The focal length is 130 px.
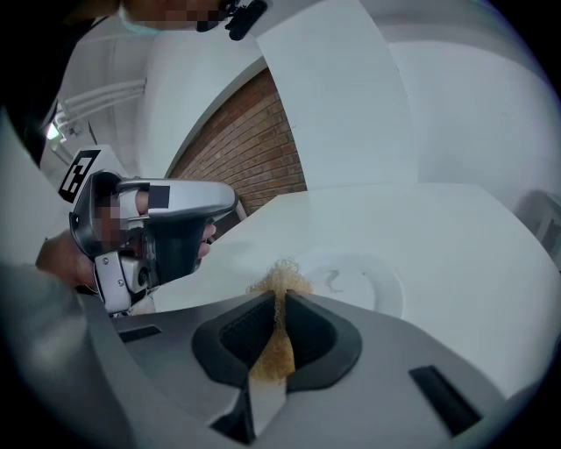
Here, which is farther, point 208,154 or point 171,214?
point 208,154

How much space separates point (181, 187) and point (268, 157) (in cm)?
78.4

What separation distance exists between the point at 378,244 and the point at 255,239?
26.3cm

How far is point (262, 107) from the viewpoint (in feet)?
1.951

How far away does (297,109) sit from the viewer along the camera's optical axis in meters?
0.380

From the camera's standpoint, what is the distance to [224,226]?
1494mm

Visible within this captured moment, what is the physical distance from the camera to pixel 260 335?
7.9 centimetres

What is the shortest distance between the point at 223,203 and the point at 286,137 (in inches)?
27.83

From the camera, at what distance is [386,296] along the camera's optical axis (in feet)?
0.392

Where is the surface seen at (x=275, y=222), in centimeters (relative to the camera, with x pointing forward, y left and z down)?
(37.5, 1.6, -0.7)

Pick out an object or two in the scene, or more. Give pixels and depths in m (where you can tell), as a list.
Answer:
- plate [354,279]: 0.156 m
- scrubber [278,282]

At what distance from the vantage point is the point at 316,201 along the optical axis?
16.42 inches

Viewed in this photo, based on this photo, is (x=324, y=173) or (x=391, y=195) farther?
(x=324, y=173)

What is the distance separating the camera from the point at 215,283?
0.233 meters

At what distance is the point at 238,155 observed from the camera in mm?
872

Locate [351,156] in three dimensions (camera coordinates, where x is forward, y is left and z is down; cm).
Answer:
(38.1, -23.1, -22.7)

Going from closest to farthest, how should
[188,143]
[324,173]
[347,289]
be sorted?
[347,289], [324,173], [188,143]

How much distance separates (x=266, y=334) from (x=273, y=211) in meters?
0.388
